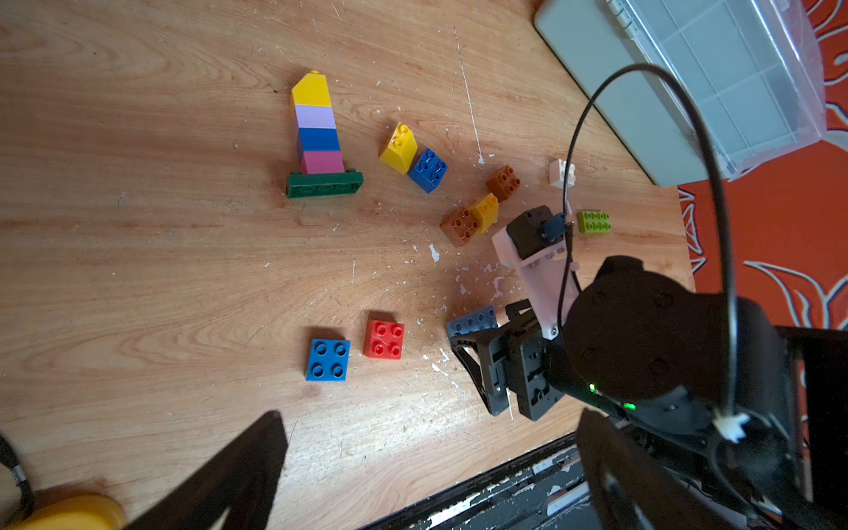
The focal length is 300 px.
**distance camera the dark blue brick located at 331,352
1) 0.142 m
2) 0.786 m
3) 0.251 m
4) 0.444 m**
3) 0.251 m

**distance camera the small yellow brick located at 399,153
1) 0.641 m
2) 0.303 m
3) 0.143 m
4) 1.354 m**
2) 0.303 m

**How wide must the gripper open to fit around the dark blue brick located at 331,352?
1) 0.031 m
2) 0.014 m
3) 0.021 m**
1) 0.031 m

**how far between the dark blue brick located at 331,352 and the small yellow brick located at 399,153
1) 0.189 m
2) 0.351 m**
1) 0.189 m

